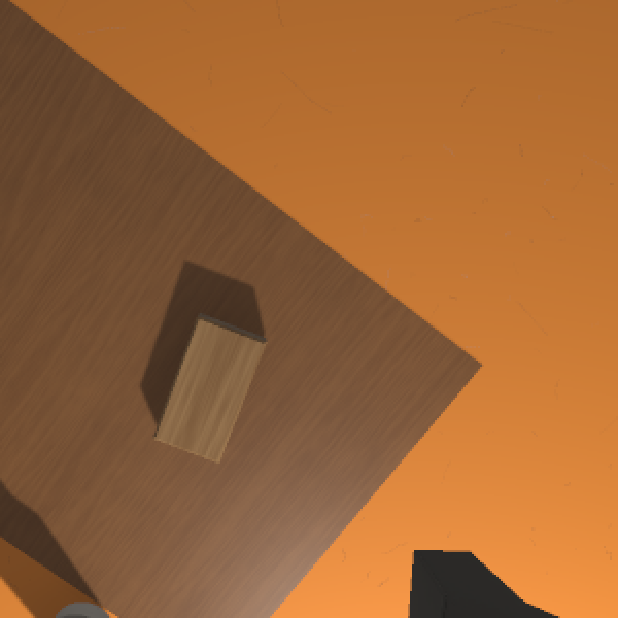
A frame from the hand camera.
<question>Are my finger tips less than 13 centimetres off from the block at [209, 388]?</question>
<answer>Nope.</answer>
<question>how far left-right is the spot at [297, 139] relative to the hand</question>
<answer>4.2 centimetres to the right.</answer>
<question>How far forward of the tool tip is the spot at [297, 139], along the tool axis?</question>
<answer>Approximately 26.3 centimetres.</answer>
